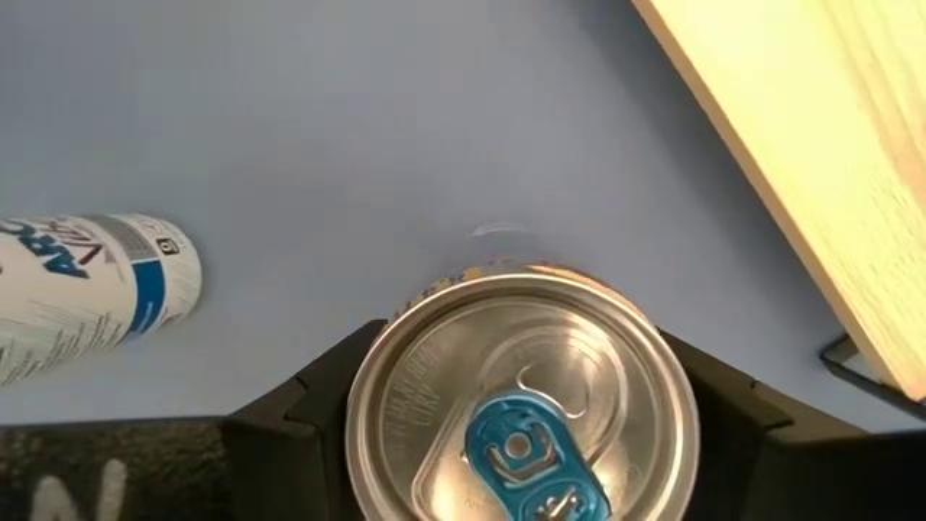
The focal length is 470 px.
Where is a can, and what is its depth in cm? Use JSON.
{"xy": [102, 272], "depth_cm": 16.5}
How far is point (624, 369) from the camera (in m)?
0.079
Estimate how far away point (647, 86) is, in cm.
21.3
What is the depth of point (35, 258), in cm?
14.6
